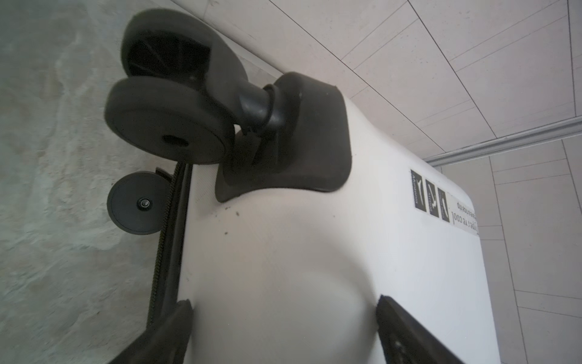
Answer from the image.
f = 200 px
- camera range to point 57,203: 193 mm.
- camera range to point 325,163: 91 mm.
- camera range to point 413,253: 131 mm.
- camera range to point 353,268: 89 mm.
